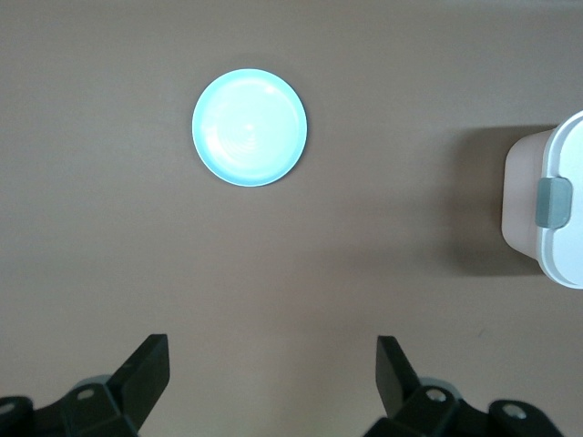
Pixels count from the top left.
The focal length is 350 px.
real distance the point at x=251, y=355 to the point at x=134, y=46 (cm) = 56.7
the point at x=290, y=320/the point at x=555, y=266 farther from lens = point at x=290, y=320
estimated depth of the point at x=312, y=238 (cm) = 61.5
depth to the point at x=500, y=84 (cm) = 57.6
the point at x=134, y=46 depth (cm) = 57.0
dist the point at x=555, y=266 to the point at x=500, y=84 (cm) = 30.7
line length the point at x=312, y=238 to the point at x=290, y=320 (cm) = 15.4
